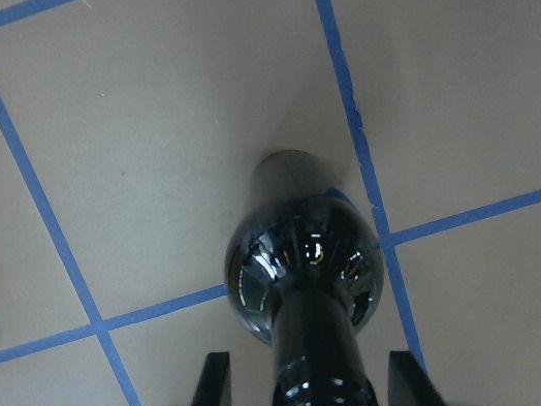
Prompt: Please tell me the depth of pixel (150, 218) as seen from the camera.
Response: 0.363 meters

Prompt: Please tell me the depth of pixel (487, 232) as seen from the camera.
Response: 0.366 meters

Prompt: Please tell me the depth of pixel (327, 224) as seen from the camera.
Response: 0.199 meters

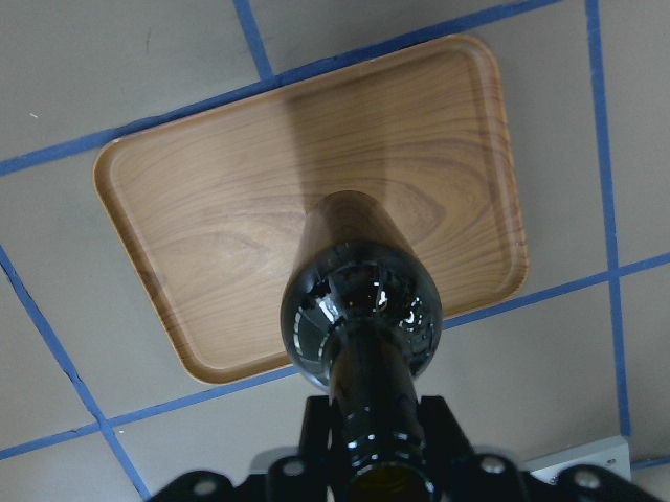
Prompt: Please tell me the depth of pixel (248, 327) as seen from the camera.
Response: 0.421 meters

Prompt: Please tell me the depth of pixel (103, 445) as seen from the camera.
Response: 0.453 meters

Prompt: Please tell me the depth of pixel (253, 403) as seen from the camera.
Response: 0.452 meters

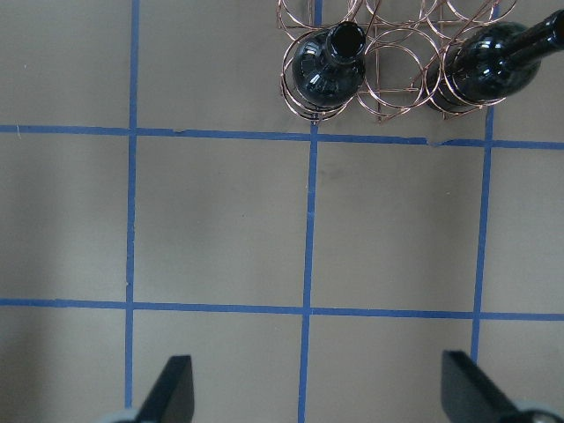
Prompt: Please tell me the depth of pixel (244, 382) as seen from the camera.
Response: 0.569 meters

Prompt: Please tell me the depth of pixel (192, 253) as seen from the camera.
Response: 0.557 meters

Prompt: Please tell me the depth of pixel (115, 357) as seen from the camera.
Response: 0.566 meters

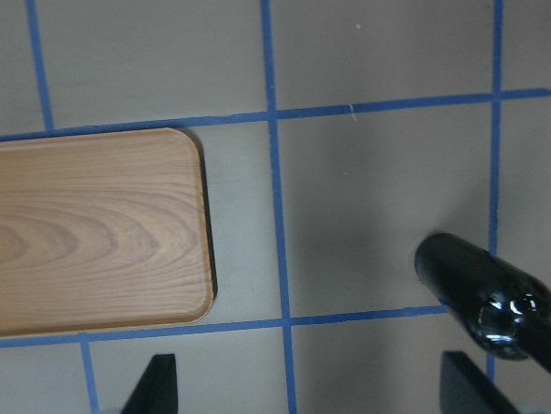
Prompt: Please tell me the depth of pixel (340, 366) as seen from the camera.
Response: 0.523 meters

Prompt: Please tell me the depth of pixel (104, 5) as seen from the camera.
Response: 0.447 meters

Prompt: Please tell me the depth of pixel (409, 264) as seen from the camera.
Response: 0.500 meters

